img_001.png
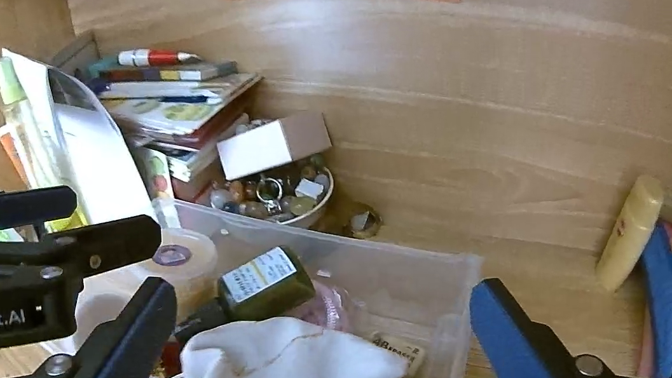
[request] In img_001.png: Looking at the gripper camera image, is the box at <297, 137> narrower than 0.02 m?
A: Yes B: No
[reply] B
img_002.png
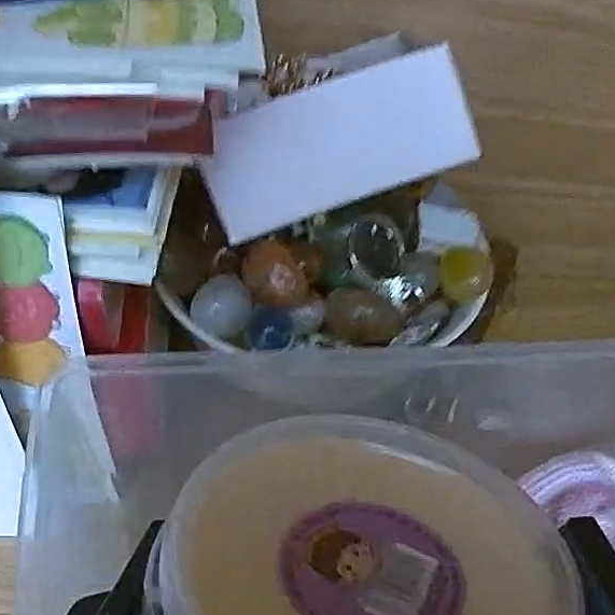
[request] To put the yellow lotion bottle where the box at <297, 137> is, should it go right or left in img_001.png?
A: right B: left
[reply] B
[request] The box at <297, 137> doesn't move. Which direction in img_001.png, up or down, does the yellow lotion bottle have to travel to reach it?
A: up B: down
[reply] A
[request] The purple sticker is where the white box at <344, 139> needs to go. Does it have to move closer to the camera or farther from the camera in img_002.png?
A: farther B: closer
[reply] B
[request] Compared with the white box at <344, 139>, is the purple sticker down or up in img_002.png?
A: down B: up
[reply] A
